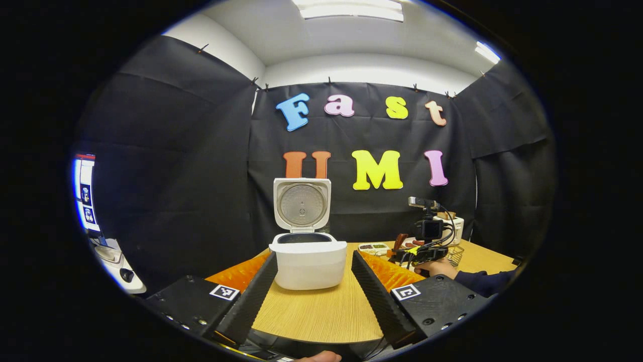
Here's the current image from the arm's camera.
which one closer to camera, point [424, 139] or point [328, 194]? -> point [328, 194]
checking depth order, point [257, 88] or point [338, 72] nearer the camera? -> point [257, 88]
what is distance of point [455, 139] to the camera -> 80.8cm
Determine whether point [254, 192] is located at a distance greater than 200cm from the camera. True or false? -> false
From the camera, how far is point [351, 98]? -> 101.8cm
What's the length of the vector from point [328, 194] to point [254, 192]? -> 59.4cm
Distance of point [257, 88] relative to point [455, 139]? -> 160.9cm
